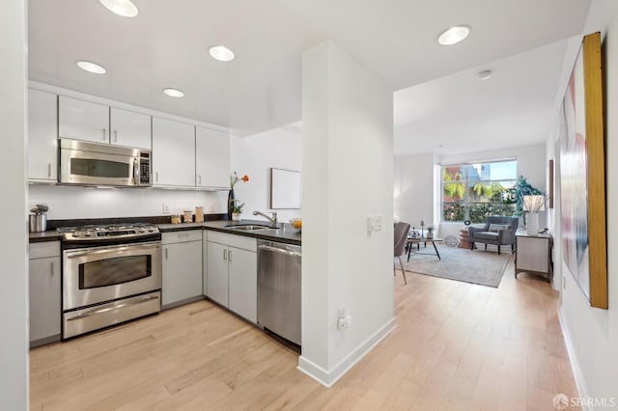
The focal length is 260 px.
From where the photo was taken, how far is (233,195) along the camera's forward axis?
155 inches

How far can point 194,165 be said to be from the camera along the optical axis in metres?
3.41

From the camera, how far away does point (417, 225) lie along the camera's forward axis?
771cm

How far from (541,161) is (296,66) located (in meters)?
6.78

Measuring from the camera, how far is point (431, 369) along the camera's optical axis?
1.87m

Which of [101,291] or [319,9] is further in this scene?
[101,291]

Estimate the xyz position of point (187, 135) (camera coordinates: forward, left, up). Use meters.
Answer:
(3.36, 1.56, 0.90)

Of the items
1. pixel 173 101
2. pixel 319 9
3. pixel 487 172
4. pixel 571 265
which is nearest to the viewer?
pixel 319 9

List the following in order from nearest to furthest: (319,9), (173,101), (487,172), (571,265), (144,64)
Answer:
(319,9) < (571,265) < (144,64) < (173,101) < (487,172)

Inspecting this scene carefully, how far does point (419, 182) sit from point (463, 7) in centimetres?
669

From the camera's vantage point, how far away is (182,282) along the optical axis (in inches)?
118

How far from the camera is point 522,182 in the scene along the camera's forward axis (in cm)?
607

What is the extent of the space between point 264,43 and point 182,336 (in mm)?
2513

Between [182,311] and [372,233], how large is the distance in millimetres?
2245

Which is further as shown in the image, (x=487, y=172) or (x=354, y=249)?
(x=487, y=172)

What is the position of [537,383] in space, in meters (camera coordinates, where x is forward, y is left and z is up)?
(1.72, -1.51, -1.18)

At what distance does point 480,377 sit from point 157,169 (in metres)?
3.61

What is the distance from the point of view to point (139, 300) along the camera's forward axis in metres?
2.64

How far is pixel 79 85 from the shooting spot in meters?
2.46

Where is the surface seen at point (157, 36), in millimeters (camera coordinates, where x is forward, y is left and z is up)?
(1757, 1017, 1140)

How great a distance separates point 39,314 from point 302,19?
3.03 metres

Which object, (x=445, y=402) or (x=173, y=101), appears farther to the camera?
(x=173, y=101)

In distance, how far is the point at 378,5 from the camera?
144 centimetres
